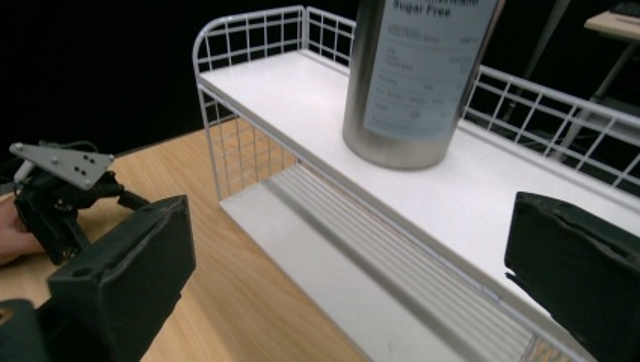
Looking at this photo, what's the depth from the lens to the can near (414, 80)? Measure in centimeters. approx. 20.3 cm
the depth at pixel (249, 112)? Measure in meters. approx. 0.310 m
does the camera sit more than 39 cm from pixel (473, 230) no
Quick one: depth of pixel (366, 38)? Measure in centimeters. approx. 20.9 cm
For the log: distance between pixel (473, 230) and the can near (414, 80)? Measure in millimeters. approx. 102 mm
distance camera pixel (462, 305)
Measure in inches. approx. 14.3 in
